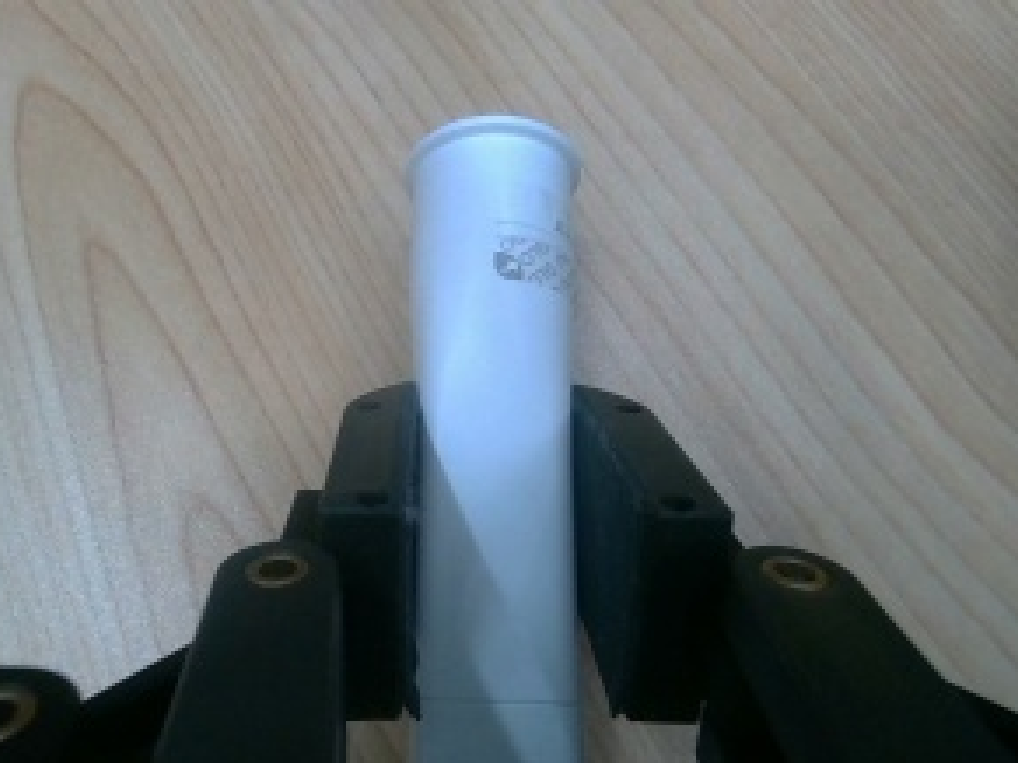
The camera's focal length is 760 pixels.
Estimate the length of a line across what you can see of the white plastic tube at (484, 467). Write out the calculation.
Actual size ~ 1.6 cm
Edge pixels: (425, 467), (568, 467)
Size in the image = 568 - 425 = 143 px
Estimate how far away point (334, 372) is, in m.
0.120
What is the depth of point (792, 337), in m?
0.123
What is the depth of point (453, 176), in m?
0.106
